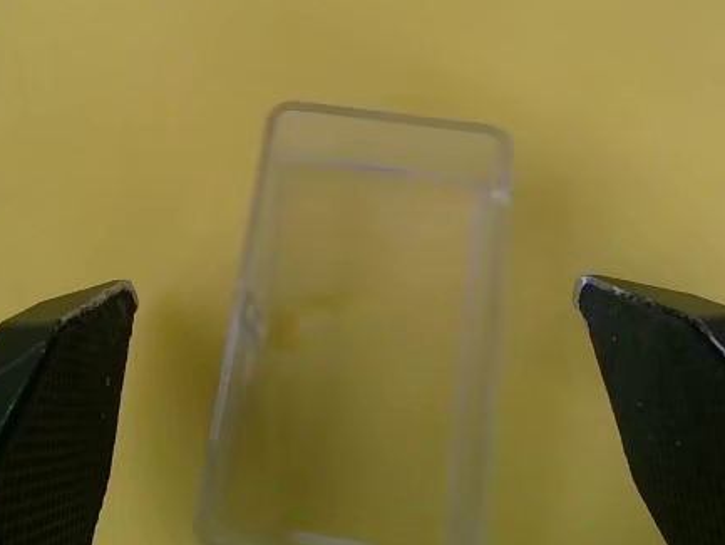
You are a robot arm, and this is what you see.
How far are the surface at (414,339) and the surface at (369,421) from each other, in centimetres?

1.5 centimeters

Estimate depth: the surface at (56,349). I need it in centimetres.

7.0 centimeters

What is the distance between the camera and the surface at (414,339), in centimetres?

11.1 centimeters

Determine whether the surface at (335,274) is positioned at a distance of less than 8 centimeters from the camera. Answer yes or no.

no

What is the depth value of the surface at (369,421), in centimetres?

10.6 centimeters

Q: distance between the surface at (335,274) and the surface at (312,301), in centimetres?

0.6 centimeters

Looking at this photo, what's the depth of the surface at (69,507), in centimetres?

7.3 centimeters

